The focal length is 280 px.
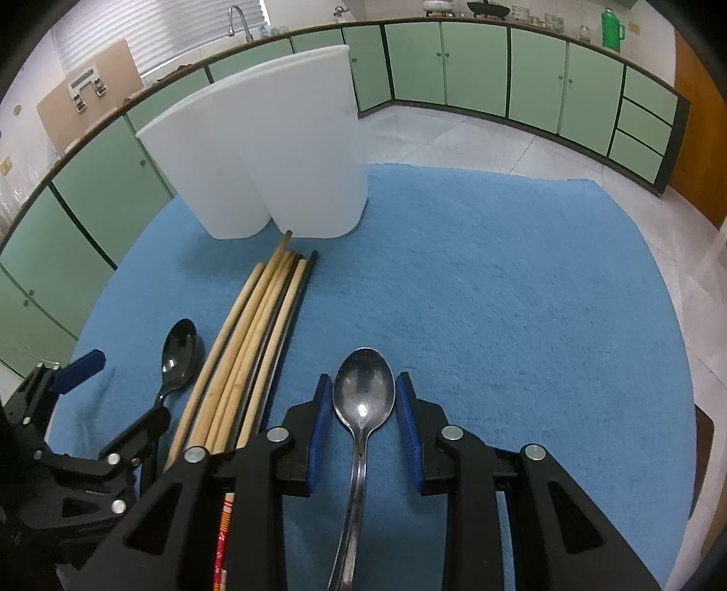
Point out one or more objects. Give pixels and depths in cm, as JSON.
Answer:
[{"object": "polished steel spoon", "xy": [363, 400], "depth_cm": 12.4}, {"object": "nubby blue cloth", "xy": [500, 296], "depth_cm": 15.1}]

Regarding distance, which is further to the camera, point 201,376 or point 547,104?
point 547,104

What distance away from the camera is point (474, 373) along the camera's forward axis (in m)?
0.130

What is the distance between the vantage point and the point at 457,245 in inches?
7.01

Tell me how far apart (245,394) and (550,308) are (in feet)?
0.604

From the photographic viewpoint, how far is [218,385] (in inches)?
5.54

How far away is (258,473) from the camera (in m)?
0.061

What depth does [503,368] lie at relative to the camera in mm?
128

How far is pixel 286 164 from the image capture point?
0.133m

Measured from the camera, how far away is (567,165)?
1081mm

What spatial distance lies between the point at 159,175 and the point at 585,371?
1481mm

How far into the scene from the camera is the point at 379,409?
12.2 centimetres

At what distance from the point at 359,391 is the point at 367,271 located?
8.0 cm

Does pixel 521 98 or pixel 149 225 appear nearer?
pixel 149 225

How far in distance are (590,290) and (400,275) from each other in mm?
132

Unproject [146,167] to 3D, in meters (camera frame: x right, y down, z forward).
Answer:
(-0.967, -0.633, 0.844)

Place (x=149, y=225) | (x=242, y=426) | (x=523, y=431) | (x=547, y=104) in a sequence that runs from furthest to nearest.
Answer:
(x=547, y=104)
(x=149, y=225)
(x=242, y=426)
(x=523, y=431)

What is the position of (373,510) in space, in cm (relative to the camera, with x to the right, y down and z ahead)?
(0.5, 9.0, 10.1)
